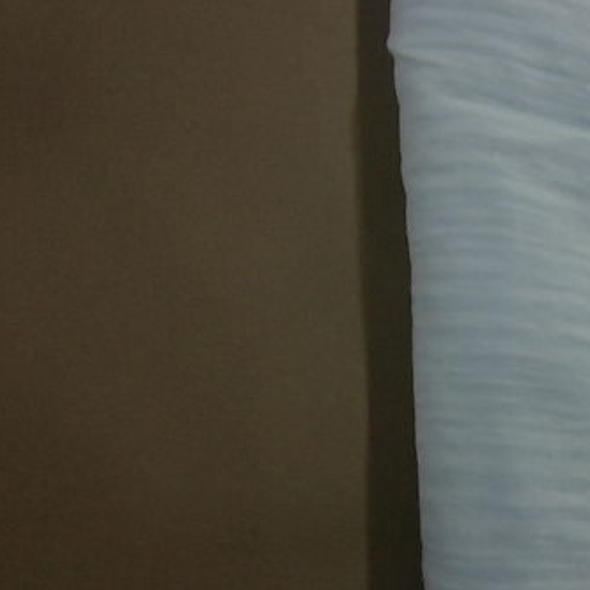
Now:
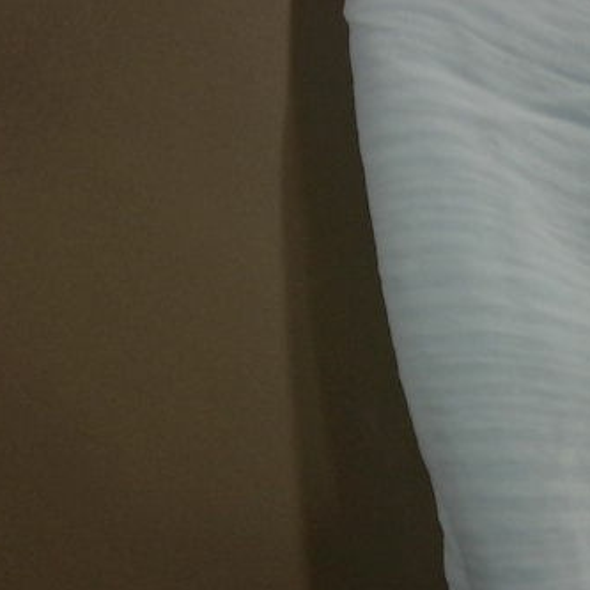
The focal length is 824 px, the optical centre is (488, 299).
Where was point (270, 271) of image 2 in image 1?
[348, 292]
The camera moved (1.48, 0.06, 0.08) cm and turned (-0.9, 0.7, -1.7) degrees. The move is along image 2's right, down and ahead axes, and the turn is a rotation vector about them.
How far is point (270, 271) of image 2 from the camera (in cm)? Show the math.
In image 1: (348, 292)
Lens distortion: small
Corrected for the turn = (348, 292) rotated by (0.9, -0.7, 1.7) degrees = (338, 275)
Parallax in x = 338 - 270 = 68 px
Pixels from centre = 338 - 488 = -150 px
Depth = (focal length * move right - pixels from centre * move ahead) / parallax = (824 * 1.48 - (-150) * 0.08) / 68 = (1219.52 - (-12)) / 68 = 1231.52 / 68 = 18.1 cm
